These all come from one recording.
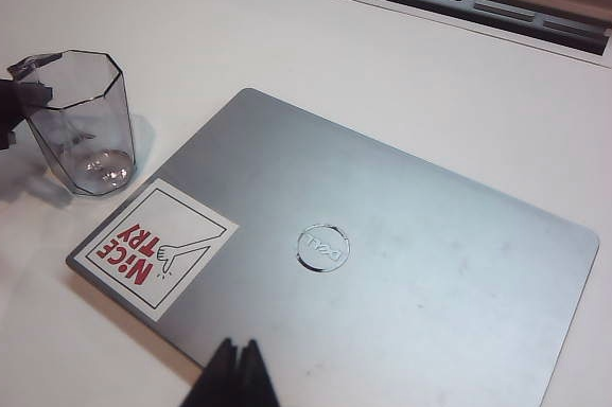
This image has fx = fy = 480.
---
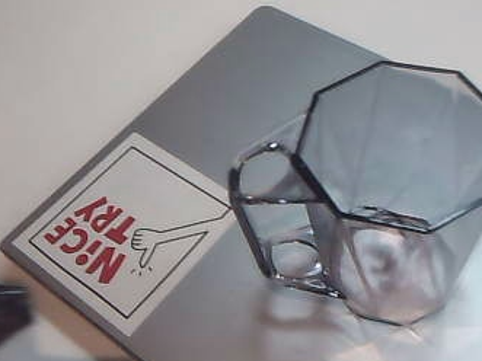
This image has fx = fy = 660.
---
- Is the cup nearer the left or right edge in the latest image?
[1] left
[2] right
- [2] right
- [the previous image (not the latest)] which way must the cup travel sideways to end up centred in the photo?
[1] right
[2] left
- [1] right
